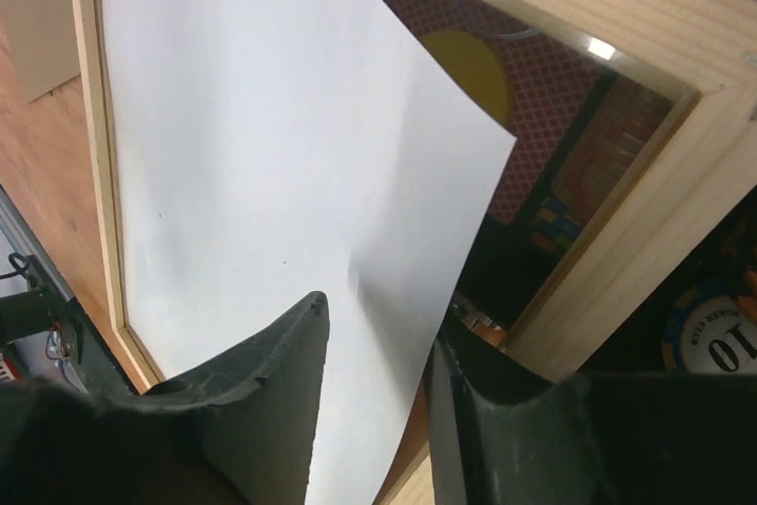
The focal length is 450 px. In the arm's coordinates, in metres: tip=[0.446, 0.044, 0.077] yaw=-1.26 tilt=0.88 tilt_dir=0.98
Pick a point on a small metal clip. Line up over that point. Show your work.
Small metal clip: at (753, 59)
Going straight down, the gripper lands at: (408, 288)
Error right in the image ≈ 0.091 m
Error up in the image ≈ 0.064 m
Image right, in the arm's axes = (cos(yaw), sin(yaw)) = (cos(-1.26), sin(-1.26)) = (0.306, -0.952)
Image up, in the arm's axes = (-sin(yaw), cos(yaw)) = (0.952, 0.306)
Move = error right × image right + error up × image up = 0.091 × (0.306, -0.952) + 0.064 × (0.952, 0.306) = (0.089, -0.067) m
Goal = tip + move = (0.446, 0.044) + (0.089, -0.067) = (0.535, -0.023) m
Distance to move = √(0.089² + (-0.067)²) = 0.111 m
Lined up to begin with (within 0.02 m)? 0.111 ≥ 0.02, so no
